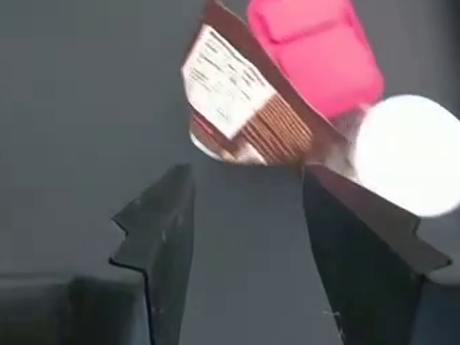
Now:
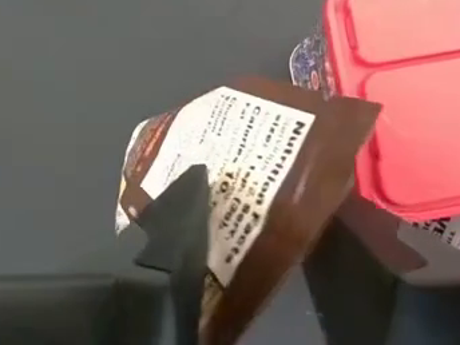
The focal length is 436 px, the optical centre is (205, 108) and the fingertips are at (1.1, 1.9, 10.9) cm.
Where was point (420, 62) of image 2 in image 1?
[303, 37]
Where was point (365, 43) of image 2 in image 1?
[273, 31]
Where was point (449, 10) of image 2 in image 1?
[313, 7]
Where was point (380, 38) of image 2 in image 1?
[280, 28]
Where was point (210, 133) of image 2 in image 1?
[217, 85]
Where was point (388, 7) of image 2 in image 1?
[280, 11]
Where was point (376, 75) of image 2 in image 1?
[283, 48]
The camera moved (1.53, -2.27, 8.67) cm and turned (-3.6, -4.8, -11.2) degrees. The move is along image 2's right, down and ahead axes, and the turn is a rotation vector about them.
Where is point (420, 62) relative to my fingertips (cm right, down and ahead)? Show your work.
Match in image 1: (303, 37)
Lens distortion: small
Without the rotation = (303, 37) rotated by (3.6, 4.8, 11.2) degrees = (359, 32)
Parallax in x = 359 - 420 = -61 px
Pixels from centre = 359 - 205 = 154 px
Depth = (focal length · move right - pixels from centre · move ahead) / parallax = (436 · 1.53 - 154 · 8.67) / (-61) = (667.08 - 1335.18) / (-61) = -668.1 / (-61) = 11.0 cm
Right of the camera = (x - centre x) · depth / focal length = (420 - 205) · 11.0 / 436 = 5.4 cm
Down from the camera = (y - centre y) · depth / focal length = (62 - 108) · 11.0 / 436 = -1.2 cm
Offset = (right, down, depth) - fingertips = (5.4, -1.2, 11.0) - (1.1, 1.9, 10.9) = (4.3, -3.1, 0.1) cm
Would the fingertips close on that exact spot? no
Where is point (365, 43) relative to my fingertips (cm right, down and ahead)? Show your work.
Match in image 1: (273, 31)
Lens distortion: small
Without the rotation = (273, 31) rotated by (3.6, 4.8, 11.2) degrees = (329, 20)
Parallax in x = 329 - 365 = -36 px
Pixels from centre = 329 - 205 = 124 px
Depth = (focal length · move right - pixels from centre · move ahead) / parallax = (436 · 1.53 - 124 · 8.67) / (-36) = (667.08 - 1075.08) / (-36) = -408 / (-36) = 11.3 cm
Right of the camera = (x - centre x) · depth / focal length = (365 - 205) · 11.3 / 436 = 4.1 cm
Down from the camera = (y - centre y) · depth / focal length = (43 - 108) · 11.3 / 436 = -1.7 cm
Offset = (right, down, depth) - fingertips = (4.1, -1.7, 11.3) - (1.1, 1.9, 10.9) = (3.0, -3.6, 0.4) cm
Would the fingertips close on that exact spot? no
